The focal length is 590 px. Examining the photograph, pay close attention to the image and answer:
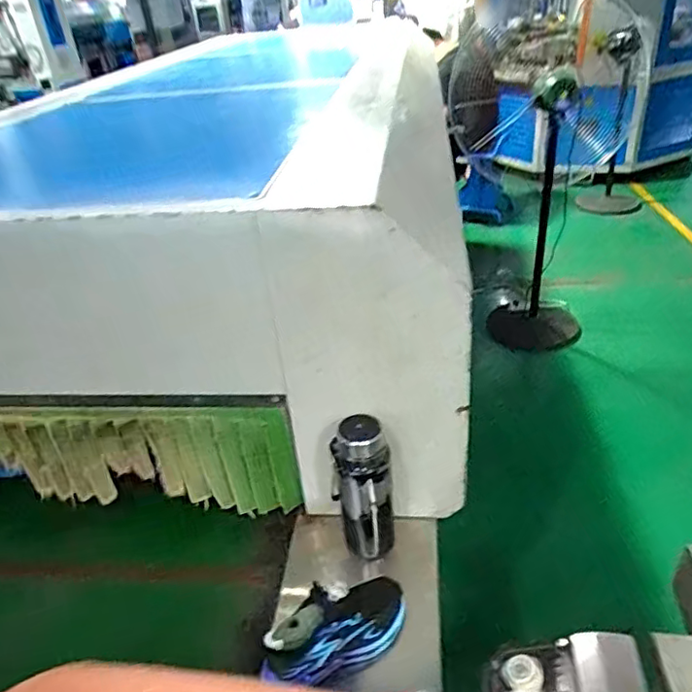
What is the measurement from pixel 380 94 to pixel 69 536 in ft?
3.548

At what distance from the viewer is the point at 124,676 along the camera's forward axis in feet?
1.177

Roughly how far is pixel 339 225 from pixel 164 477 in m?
0.568

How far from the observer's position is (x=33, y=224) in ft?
2.557

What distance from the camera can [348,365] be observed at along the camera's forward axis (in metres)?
0.854

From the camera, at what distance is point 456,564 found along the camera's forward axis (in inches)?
98.84

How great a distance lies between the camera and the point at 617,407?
226.6cm

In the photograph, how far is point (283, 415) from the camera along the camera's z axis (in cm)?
92.0

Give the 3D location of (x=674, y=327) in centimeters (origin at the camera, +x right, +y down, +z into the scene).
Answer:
(123.6, -7.1, 220.7)

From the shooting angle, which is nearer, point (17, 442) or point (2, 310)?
point (2, 310)

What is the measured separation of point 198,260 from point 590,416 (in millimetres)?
1965

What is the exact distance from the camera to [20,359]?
0.977 metres

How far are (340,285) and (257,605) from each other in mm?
542

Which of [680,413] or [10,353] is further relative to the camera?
[680,413]

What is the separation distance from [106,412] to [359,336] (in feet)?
1.507

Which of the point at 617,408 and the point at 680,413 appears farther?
the point at 617,408

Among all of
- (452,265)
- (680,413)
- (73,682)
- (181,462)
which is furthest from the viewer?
(680,413)

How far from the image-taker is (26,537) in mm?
1060

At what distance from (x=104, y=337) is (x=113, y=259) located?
0.168m

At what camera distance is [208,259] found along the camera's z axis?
0.809 metres

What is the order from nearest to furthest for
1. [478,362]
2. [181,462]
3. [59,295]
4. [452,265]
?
[452,265]
[59,295]
[181,462]
[478,362]

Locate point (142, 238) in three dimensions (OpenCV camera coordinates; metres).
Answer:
(-0.275, -0.145, 0.790)

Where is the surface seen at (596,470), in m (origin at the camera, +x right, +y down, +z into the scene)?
(0.940, 0.469, 2.200)
